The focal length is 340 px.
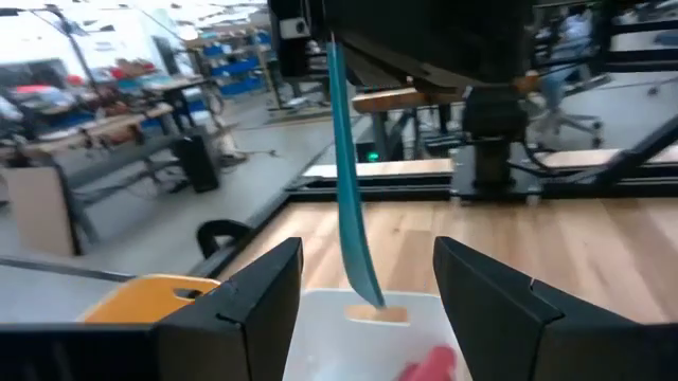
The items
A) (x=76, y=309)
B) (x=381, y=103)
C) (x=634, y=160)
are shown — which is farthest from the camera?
(x=76, y=309)

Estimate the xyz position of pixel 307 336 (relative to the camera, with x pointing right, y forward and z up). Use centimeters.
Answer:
(-2.9, 29.8, -12.4)

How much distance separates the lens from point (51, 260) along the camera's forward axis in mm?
2712

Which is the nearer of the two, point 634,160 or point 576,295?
point 576,295

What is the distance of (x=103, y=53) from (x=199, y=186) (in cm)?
194.3

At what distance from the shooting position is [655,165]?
1.612 ft

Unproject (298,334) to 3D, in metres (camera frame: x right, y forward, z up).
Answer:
(-0.036, 0.287, -0.119)

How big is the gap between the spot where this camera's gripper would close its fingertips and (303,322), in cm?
20.9

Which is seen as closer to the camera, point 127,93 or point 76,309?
point 76,309

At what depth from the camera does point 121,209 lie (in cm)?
353.1

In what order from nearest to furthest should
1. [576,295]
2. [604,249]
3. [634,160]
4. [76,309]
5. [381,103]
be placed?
[576,295], [604,249], [634,160], [381,103], [76,309]

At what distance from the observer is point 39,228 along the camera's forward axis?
275.7 centimetres

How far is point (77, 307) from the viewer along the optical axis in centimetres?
204.7

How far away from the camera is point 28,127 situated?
2.88 metres

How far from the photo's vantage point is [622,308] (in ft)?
1.03

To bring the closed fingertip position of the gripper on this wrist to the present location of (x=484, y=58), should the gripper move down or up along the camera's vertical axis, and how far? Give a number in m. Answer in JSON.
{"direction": "up", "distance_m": 0.067}

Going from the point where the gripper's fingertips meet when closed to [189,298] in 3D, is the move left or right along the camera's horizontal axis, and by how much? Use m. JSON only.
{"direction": "left", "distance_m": 0.173}

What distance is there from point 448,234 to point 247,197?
9.458ft

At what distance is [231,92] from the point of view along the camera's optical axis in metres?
5.23

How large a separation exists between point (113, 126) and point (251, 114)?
258.5 centimetres

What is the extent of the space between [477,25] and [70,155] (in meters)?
3.90

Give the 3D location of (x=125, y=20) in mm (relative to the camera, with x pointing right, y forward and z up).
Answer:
(-2505, 3942, 2012)

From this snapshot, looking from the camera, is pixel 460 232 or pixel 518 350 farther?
pixel 460 232

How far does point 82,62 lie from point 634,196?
15.546 feet

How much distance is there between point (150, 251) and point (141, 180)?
1581 mm

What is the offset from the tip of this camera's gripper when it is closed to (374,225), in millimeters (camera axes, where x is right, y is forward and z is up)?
(42, 426, -31)

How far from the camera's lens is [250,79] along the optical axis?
5.43 meters
